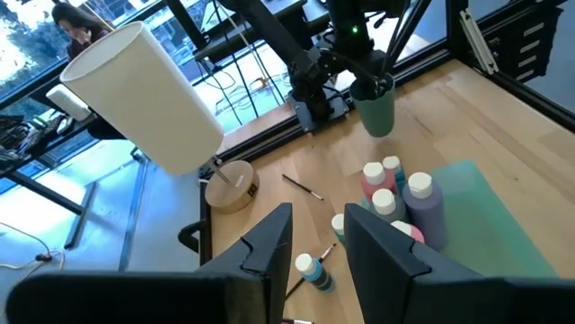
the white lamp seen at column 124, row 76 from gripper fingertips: 43.8 centimeters.
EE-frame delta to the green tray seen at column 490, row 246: 28.8 centimeters right, 20.6 centimeters down and 26.9 centimeters forward.
